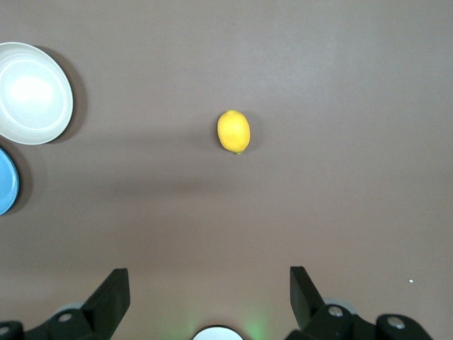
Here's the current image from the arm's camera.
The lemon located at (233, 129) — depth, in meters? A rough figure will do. approx. 0.53 meters
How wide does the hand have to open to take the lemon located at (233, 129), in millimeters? approx. 64 millimeters
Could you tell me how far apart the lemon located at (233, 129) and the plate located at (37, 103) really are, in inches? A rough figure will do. approx. 16 inches
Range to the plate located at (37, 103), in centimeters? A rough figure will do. approx. 56 centimeters
